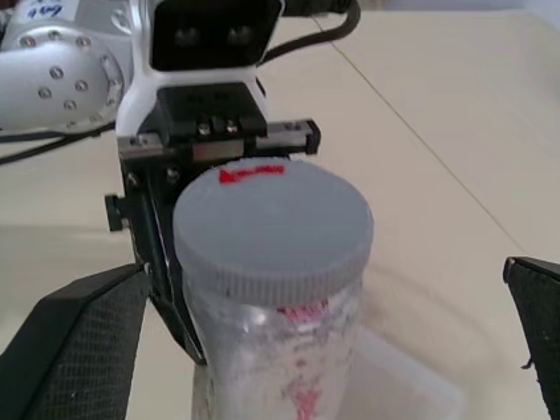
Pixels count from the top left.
Q: Estimate how far the spot at [133, 87] lies from the spot at [222, 99] in the physical scene. A rough figure will do.
A: 4 cm
Q: Does the spot at [230, 323] lie beyond 9 cm of the camera? Yes or no?
A: Yes
Q: From this vantage point, how far off is the spot at [319, 177]? A rough figure will do.
A: 14 cm
Q: What distance separates the spot at [133, 87] from the camera? A rough figure will do.
A: 20 cm
Q: Distance from camera to the spot at [77, 307]: does it exceed 3 cm? Yes or no?
A: Yes
